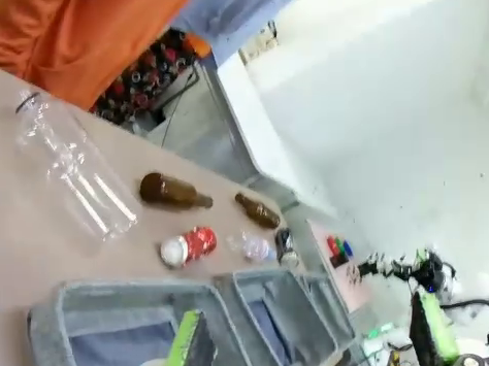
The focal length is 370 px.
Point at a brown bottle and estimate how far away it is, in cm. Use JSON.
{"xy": [158, 190], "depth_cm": 60.3}
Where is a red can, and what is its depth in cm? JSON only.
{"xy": [197, 242], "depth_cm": 63.3}
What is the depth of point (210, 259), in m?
0.733
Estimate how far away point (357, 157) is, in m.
3.728
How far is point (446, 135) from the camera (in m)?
3.456
